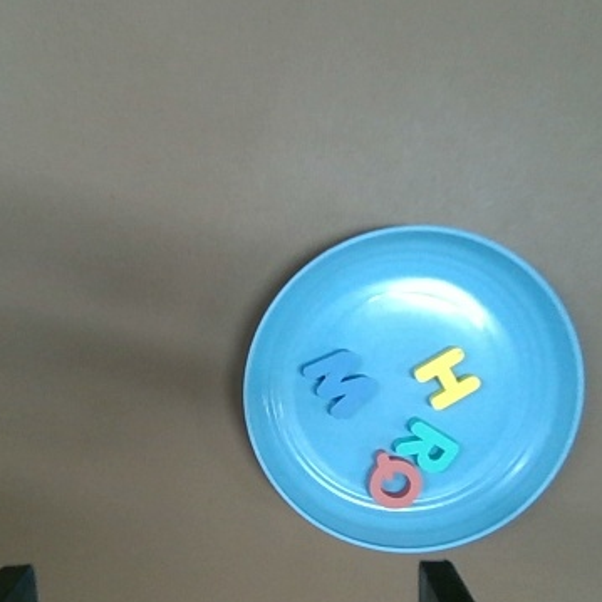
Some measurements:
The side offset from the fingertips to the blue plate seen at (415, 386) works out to 10.0 centimeters right.
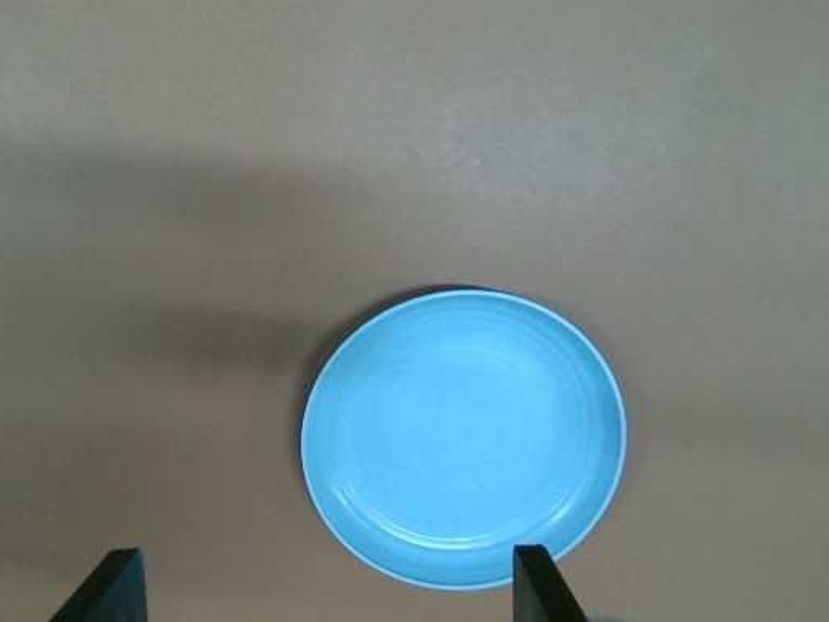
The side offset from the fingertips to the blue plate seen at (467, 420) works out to 7.3 centimeters right.
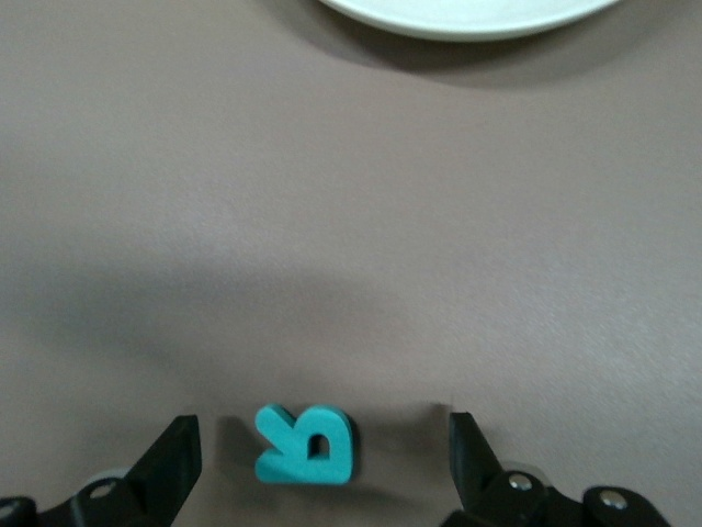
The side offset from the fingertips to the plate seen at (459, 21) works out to 4.9 centimeters right.
